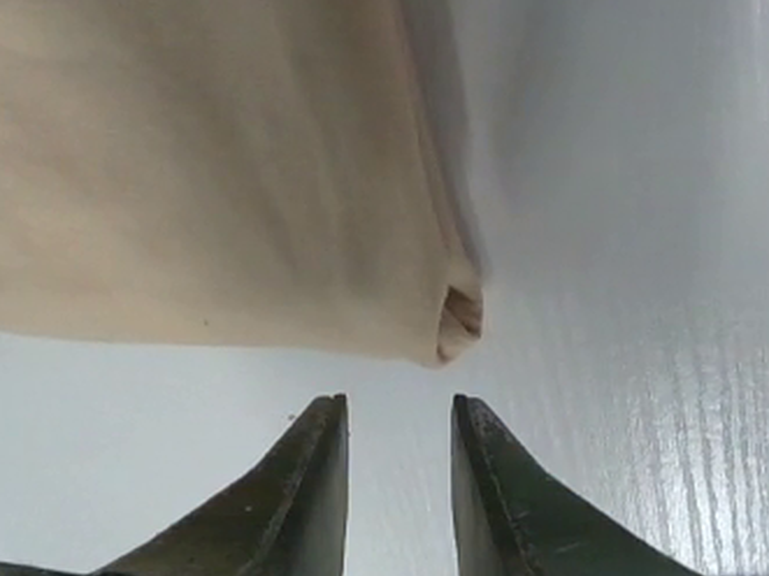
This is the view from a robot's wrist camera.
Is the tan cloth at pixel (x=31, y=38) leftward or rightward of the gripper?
left
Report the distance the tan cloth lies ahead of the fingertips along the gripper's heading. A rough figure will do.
7 centimetres
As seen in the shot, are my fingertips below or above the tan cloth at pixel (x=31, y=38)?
below
